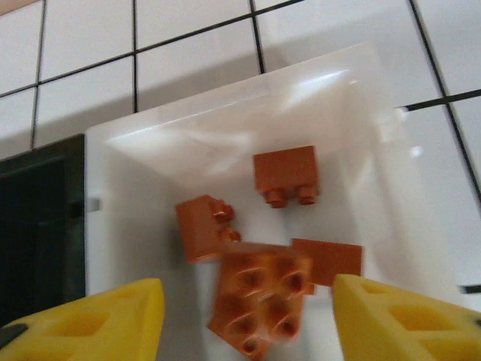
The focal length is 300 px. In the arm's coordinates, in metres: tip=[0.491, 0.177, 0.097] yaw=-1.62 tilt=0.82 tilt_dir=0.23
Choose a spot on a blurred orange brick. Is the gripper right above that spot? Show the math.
Blurred orange brick: pixel (261, 297)
Spot straight below the gripper: (267, 290)
Offset right in the image ≈ -0.003 m
Offset up in the image ≈ -0.003 m
Image right, in the arm's axes = (cos(yaw), sin(yaw)) = (cos(-1.62), sin(-1.62)) = (-0.049, -0.999)
Image up, in the arm's axes = (-sin(yaw), cos(yaw)) = (0.999, -0.049)
Move = offset right × image right + offset up × image up = -0.003 × (-0.049, -0.999) + (-0.003) × (0.999, -0.049) = (-0.003, 0.003) m
New position = tip + move = (0.491, 0.177) + (-0.003, 0.003) = (0.488, 0.180) m
Length of the move = √((-0.003)² + 0.003²) = 0.004 m
Lined up (within 0.02 m)? 0.004 < 0.02, so yes
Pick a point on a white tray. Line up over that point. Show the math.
White tray: pixel (151, 158)
Spot straight below the gripper: (267, 290)
Offset right in the image ≈ -0.051 m
Offset up in the image ≈ 0.060 m
Image right, in the arm's axes = (cos(yaw), sin(yaw)) = (cos(-1.62), sin(-1.62)) = (-0.049, -0.999)
Image up, in the arm's axes = (-sin(yaw), cos(yaw)) = (0.999, -0.049)
Move = offset right × image right + offset up × image up = -0.051 × (-0.049, -0.999) + 0.060 × (0.999, -0.049) = (0.062, 0.048) m
New position = tip + move = (0.491, 0.177) + (0.062, 0.048) = (0.553, 0.225) m
Length of the move = √(0.062² + 0.048²) = 0.078 m
Lined up already (within 0.02 m)? 0.078 ≥ 0.02, so no
